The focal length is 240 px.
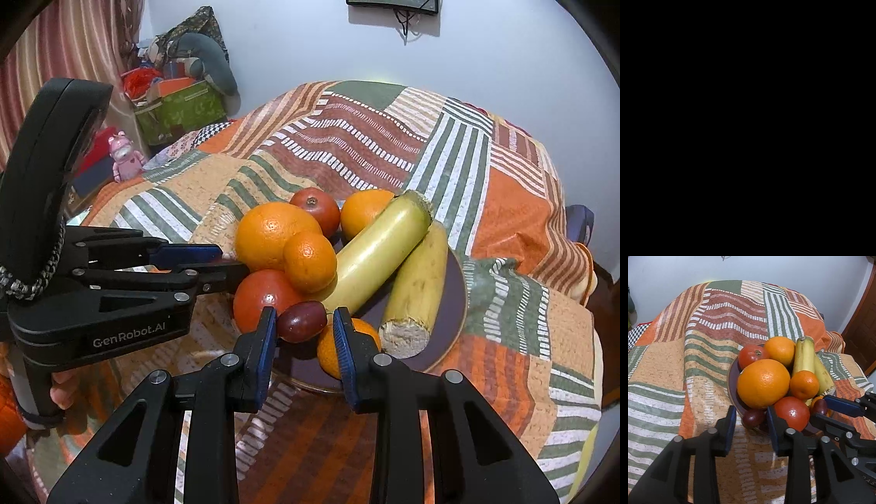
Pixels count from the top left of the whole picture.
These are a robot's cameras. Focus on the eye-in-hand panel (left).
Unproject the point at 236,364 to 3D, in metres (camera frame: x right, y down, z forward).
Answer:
(-0.023, 0.037, 0.074)

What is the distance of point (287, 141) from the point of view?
0.294 metres

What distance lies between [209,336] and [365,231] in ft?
0.432

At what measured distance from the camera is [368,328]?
0.127 metres

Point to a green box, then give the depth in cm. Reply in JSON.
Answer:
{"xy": [182, 109], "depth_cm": 102.2}

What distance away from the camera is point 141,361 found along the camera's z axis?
14.7 cm

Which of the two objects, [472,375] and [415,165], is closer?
[472,375]

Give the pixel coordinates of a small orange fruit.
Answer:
(366, 330)

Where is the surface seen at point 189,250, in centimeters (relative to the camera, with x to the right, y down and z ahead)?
(-8.0, -0.5, 15.6)

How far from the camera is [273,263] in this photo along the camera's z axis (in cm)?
15.3

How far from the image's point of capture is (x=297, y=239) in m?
0.132

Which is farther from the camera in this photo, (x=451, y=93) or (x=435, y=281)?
(x=451, y=93)

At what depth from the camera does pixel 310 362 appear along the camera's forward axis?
140 millimetres

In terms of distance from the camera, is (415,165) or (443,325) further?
(415,165)

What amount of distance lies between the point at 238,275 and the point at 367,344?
9.7 cm

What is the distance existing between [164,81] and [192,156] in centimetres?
105.6

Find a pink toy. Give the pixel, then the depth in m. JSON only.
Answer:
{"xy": [124, 156], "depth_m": 0.619}

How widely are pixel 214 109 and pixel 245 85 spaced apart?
0.804 feet

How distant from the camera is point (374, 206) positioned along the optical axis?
190 mm

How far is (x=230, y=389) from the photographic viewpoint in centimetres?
6.6

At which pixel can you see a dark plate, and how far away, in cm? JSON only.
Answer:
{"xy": [451, 310], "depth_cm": 14.5}
